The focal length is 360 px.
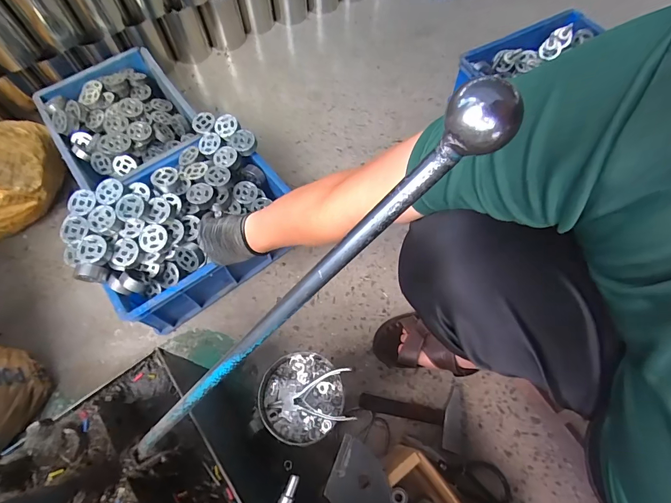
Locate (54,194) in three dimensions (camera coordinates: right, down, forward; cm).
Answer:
(-71.7, -14.6, 92.4)

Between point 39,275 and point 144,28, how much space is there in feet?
2.462

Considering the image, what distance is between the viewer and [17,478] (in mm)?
351

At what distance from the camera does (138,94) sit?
0.951 meters

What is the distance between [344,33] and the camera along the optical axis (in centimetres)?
126.2

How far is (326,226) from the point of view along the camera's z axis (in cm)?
43.3

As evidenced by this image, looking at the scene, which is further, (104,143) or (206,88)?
(206,88)

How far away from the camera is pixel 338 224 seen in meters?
0.418

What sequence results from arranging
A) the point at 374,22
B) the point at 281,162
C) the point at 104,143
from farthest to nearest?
the point at 374,22 → the point at 281,162 → the point at 104,143

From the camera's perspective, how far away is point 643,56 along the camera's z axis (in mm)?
184

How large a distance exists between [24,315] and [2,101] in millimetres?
622

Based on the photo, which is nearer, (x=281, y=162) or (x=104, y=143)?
(x=104, y=143)

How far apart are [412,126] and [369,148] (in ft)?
0.494

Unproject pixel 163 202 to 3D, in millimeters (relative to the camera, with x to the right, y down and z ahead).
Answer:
(-326, -94, 686)

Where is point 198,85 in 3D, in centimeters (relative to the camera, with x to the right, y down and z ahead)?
(-43.6, -52.9, 115.2)

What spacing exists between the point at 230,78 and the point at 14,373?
969 millimetres

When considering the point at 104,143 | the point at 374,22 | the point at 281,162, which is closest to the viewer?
the point at 104,143

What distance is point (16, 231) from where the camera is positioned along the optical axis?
2.921ft

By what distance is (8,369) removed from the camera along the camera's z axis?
0.685 meters

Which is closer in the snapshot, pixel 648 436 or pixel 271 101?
pixel 648 436

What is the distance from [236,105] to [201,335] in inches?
29.06

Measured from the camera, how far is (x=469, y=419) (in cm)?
71.3

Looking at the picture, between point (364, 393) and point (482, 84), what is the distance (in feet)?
2.224
